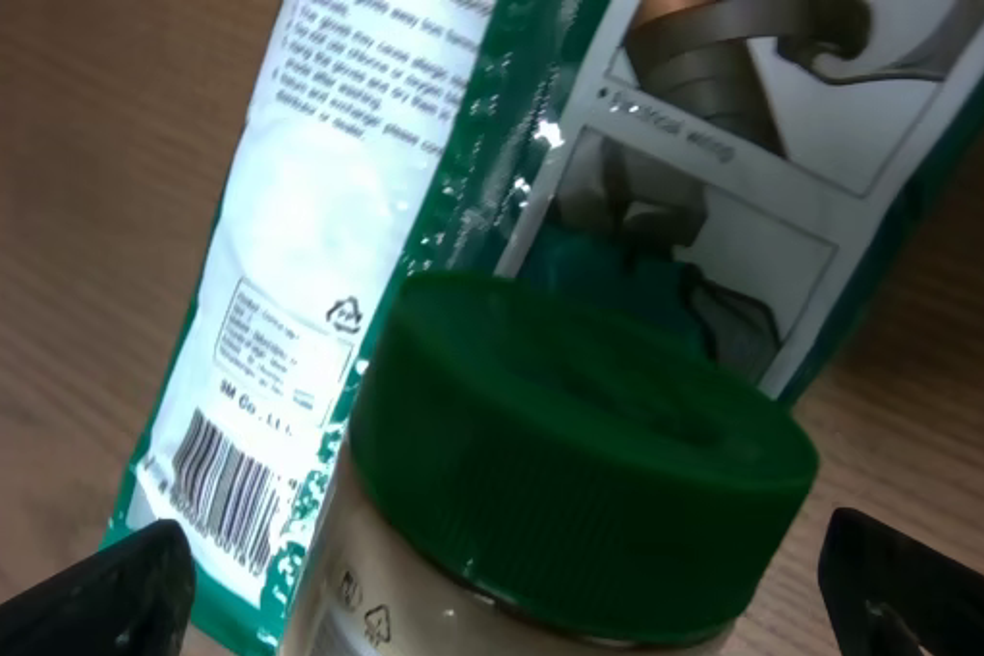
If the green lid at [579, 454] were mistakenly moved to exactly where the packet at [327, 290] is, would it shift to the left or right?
Left.
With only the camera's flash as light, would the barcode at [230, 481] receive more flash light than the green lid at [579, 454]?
No.
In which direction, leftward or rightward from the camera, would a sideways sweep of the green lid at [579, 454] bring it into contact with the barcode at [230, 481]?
Leftward.
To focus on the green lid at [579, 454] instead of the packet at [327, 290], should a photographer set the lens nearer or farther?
Nearer.
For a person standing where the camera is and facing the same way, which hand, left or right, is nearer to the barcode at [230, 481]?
Left.
